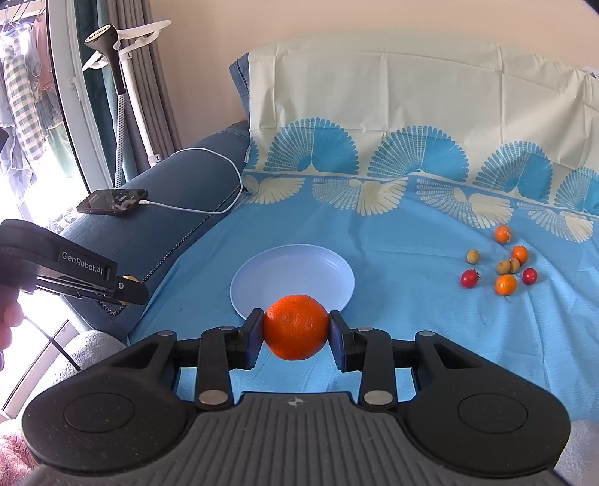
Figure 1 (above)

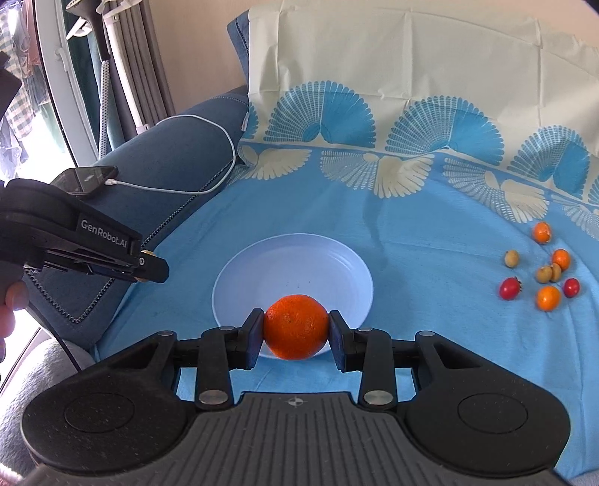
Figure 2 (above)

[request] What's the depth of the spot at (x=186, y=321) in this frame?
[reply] 33.0 centimetres.
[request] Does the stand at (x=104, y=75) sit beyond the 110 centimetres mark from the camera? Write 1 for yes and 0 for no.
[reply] 0
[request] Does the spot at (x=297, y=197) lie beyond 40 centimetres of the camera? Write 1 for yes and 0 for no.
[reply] 1
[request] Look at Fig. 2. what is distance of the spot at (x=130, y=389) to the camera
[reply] 5.4 centimetres.
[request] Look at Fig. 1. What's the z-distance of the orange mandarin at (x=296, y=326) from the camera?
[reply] 11.8 centimetres.
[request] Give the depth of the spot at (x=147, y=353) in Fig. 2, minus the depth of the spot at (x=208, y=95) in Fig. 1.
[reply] -84.2 centimetres.
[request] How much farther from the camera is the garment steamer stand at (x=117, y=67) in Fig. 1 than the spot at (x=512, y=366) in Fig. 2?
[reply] 37.3 centimetres.
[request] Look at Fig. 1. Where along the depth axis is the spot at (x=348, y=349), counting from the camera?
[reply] 9.2 centimetres.
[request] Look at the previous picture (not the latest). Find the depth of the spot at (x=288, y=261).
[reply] 49.3 centimetres.
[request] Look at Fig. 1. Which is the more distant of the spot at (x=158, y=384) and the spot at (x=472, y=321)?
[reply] The spot at (x=472, y=321).
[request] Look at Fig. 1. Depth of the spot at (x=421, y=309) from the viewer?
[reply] 38.0 centimetres.
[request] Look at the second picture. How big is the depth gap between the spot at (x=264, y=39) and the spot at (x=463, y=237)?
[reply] 13.3 centimetres.
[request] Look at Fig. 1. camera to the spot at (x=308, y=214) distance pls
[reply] 61.9 centimetres.
